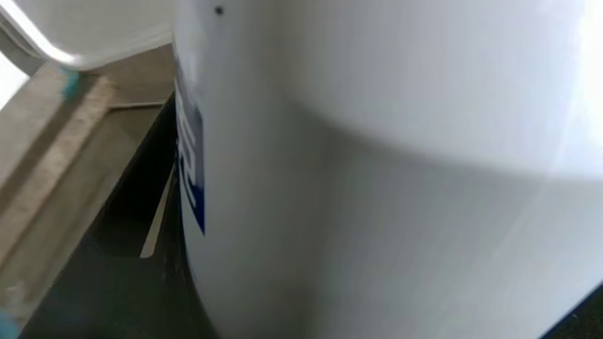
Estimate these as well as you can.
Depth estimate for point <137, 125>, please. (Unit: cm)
84.4 cm
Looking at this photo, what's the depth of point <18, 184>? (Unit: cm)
72.8 cm
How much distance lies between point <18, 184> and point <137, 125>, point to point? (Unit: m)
0.199 m
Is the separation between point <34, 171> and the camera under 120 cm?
yes
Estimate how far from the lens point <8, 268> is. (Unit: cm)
71.0 cm
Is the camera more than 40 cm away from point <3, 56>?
no
